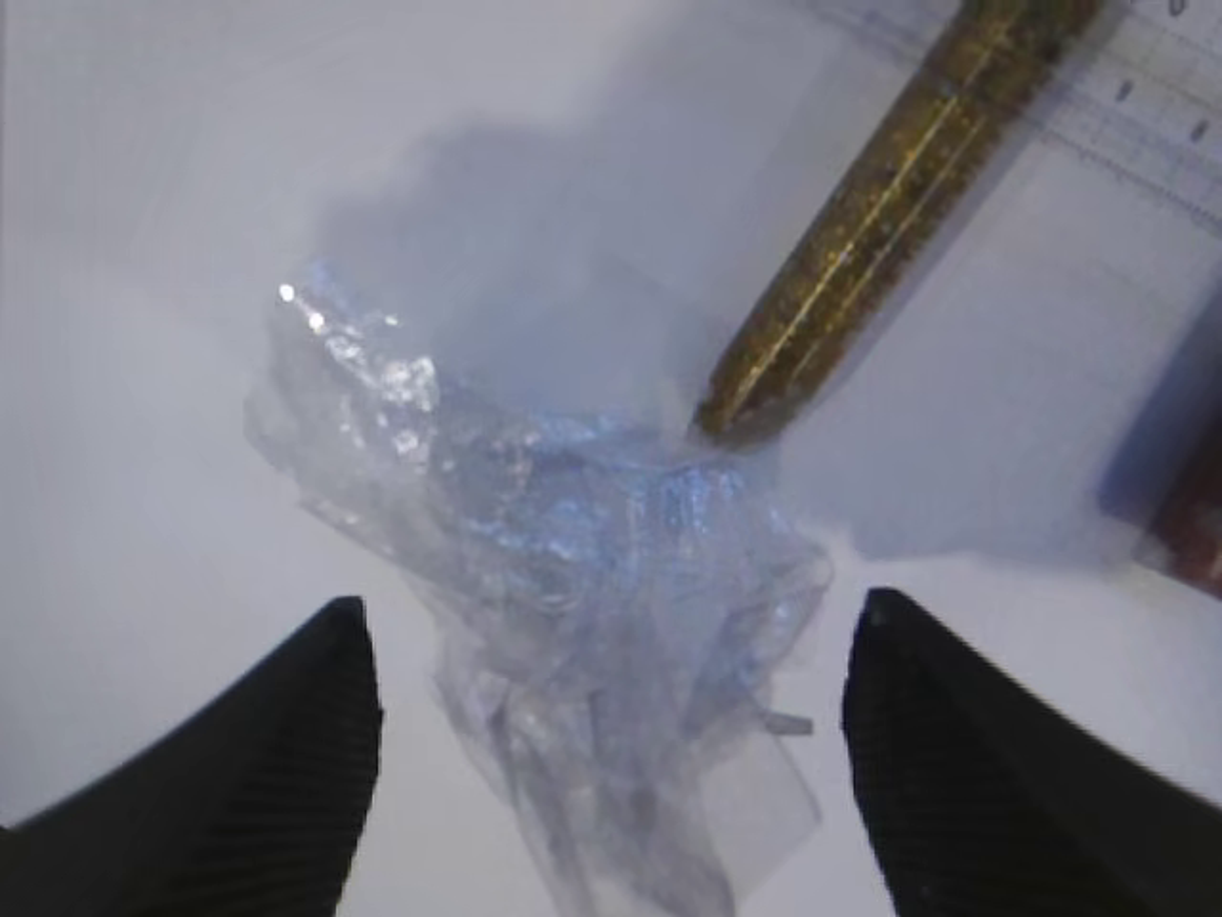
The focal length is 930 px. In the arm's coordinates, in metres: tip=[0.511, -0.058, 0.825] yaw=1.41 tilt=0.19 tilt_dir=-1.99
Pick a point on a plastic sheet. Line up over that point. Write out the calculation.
Plastic sheet: pixel (554, 612)
Going straight down, the gripper lands at: (640, 504)
Offset right in the picture ≈ -0.014 m
Offset up in the picture ≈ -0.020 m
Picture right, in the arm's axes = (cos(yaw), sin(yaw)) = (cos(1.41), sin(1.41)) = (0.160, 0.987)
Picture up, in the arm's axes = (-sin(yaw), cos(yaw)) = (-0.987, 0.160)
Move = offset right · picture right + offset up · picture up = -0.014 · (0.160, 0.987) + (-0.020) · (-0.987, 0.160) = (0.018, -0.017) m
New position = tip + move = (0.511, -0.058) + (0.018, -0.017) = (0.529, -0.075) m
Length of the move = √(0.018² + (-0.017)²) = 0.025 m
Lined up before moving (within 0.02 m)? 0.025 ≥ 0.02, so no
